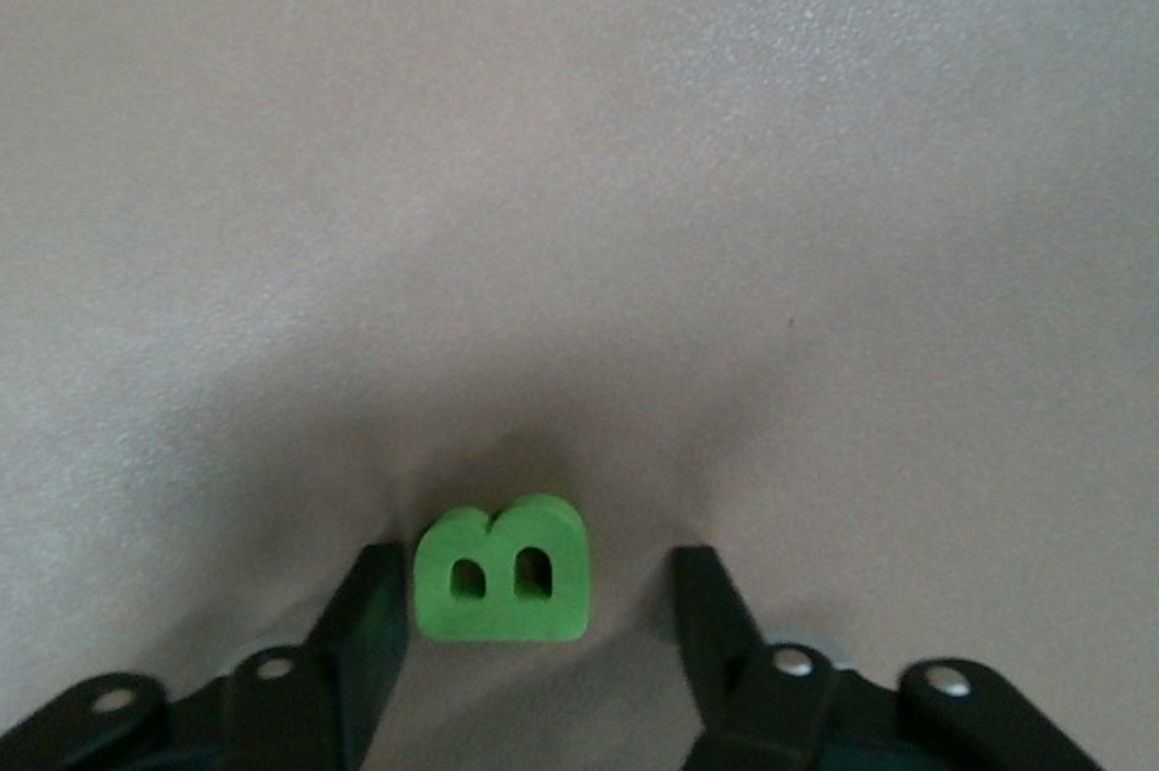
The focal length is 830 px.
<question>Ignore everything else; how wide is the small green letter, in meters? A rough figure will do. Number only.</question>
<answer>0.03</answer>
